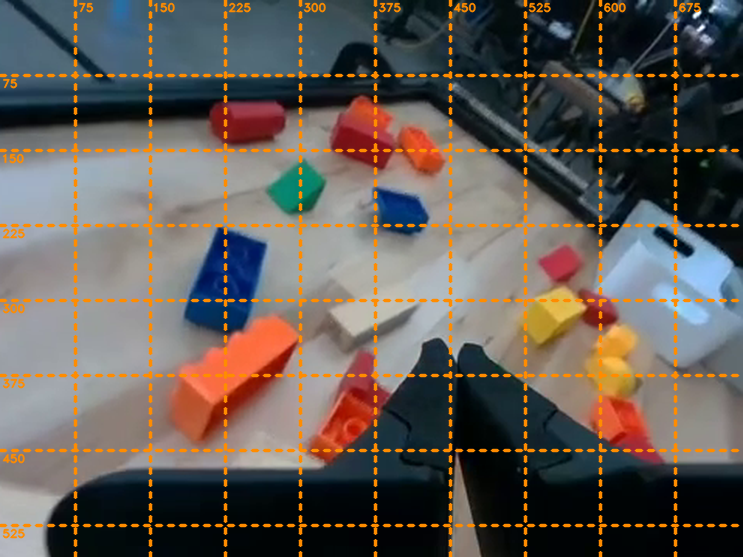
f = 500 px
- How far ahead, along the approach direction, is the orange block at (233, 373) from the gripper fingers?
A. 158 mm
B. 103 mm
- B
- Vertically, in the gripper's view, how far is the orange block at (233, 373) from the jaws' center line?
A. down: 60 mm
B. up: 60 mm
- A
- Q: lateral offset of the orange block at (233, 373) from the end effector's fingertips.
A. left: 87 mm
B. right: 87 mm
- A
